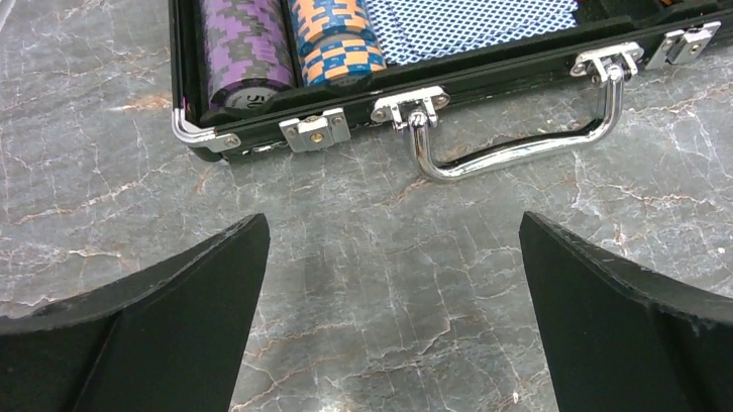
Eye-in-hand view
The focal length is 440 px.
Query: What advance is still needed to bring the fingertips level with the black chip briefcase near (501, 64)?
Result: 81 millimetres
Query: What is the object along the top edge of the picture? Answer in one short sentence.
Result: It is an open black case holding poker chips and decks of cards.
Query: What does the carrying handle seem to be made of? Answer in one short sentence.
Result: It seems to be made of shiny, chrome-like metal.
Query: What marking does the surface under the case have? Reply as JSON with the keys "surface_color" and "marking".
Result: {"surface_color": "grey", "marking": "pale marble-like veins"}
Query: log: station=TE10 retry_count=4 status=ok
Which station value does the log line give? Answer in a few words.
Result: Station TE10
